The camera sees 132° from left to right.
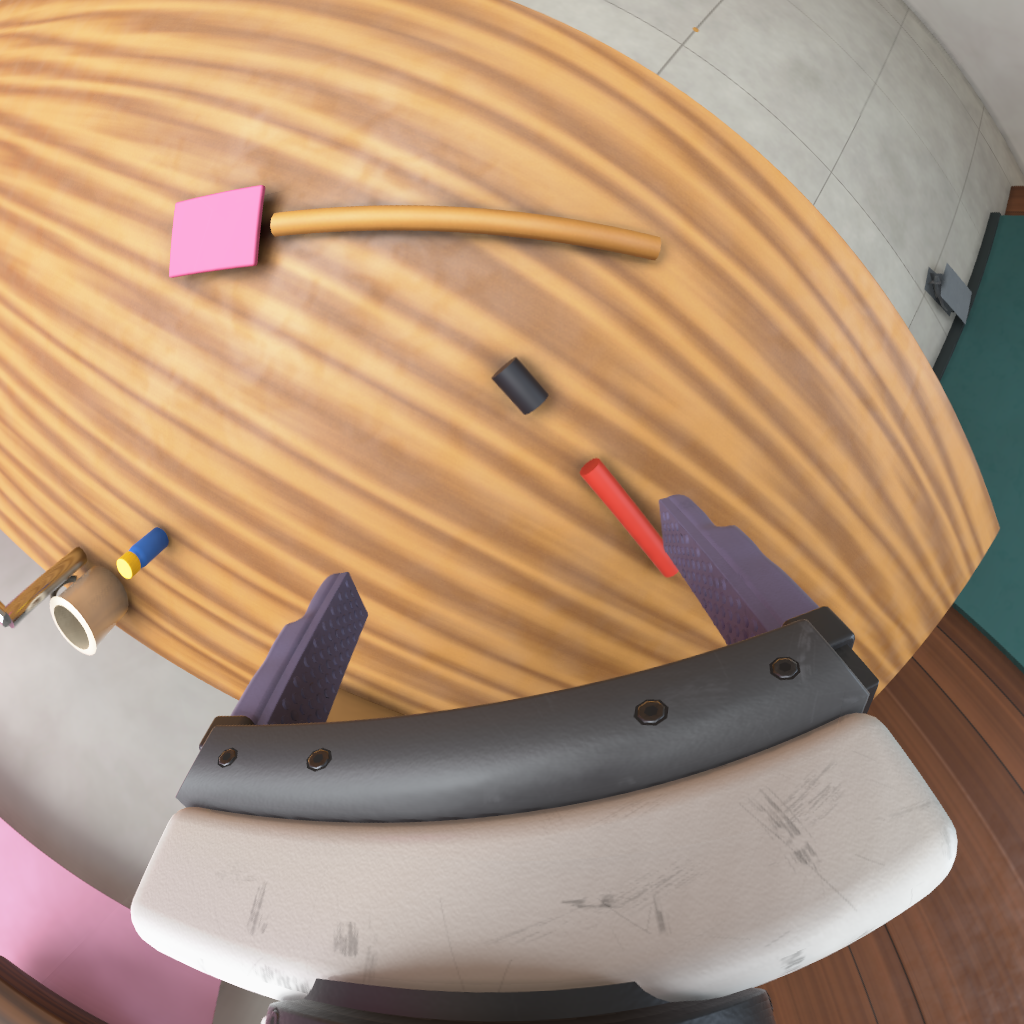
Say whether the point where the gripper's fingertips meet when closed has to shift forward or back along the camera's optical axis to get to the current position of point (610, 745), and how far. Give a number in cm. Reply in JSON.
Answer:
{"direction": "back", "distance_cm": 10.1}

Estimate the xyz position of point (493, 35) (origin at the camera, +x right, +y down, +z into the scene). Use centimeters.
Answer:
(-1.3, -33.7, 18.4)

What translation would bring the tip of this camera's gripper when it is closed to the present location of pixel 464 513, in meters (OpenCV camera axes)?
(-0.034, -0.016, 0.184)

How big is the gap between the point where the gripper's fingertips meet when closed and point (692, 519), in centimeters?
6.4

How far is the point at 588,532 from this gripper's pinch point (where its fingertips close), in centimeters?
20.6

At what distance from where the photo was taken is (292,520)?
0.331m

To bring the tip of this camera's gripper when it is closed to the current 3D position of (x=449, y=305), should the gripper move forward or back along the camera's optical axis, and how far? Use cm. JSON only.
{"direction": "forward", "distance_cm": 12.1}

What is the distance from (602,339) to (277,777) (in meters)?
0.299

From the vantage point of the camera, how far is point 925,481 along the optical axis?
1.138 ft

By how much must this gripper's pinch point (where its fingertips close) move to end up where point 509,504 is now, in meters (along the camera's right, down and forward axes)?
(0.001, -0.023, 0.183)

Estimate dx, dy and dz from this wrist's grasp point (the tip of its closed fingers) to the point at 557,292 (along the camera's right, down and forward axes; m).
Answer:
(0.033, -0.164, 0.121)

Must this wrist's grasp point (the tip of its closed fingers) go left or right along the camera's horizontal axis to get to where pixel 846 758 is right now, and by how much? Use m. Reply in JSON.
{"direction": "right", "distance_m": 0.041}

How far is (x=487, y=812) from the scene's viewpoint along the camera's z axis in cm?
4.6

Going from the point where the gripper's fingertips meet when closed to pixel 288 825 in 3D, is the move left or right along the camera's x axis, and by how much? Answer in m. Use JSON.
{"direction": "left", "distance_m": 0.029}

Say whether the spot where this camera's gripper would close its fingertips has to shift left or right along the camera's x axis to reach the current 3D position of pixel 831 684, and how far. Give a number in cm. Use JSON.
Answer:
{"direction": "right", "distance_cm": 4.6}

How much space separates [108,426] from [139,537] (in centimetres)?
11.3

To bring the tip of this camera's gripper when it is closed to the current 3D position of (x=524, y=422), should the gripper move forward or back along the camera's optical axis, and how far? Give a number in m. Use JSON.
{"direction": "forward", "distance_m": 0.157}

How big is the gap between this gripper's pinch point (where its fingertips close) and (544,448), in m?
0.179

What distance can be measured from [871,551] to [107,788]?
1596 millimetres

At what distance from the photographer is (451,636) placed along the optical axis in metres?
0.384
